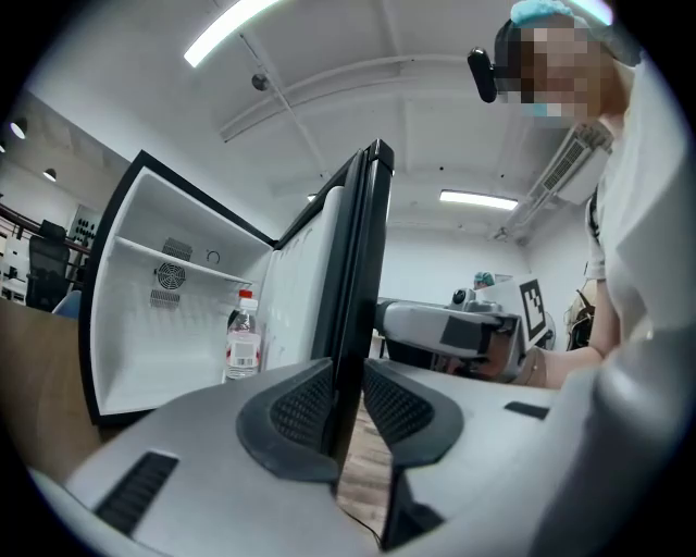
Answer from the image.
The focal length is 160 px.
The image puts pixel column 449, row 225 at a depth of 3.34 m.
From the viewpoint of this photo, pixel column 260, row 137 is 2.12 m away.
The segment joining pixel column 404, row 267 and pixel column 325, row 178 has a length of 2.52 m.
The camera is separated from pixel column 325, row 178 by 2.98 m.
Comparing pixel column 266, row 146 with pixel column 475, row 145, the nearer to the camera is pixel column 475, row 145.
